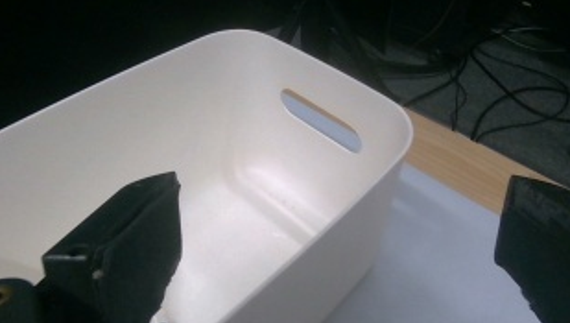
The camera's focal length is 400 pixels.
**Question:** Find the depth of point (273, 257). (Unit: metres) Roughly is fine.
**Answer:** 0.34 m.

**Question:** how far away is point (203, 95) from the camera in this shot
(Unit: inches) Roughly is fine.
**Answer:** 13 in.

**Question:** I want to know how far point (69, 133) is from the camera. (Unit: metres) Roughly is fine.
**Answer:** 0.27 m.

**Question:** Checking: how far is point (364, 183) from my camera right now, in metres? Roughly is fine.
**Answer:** 0.30 m.

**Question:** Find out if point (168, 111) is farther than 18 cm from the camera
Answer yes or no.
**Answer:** Yes.

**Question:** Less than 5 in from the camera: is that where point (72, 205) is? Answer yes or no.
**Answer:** No.

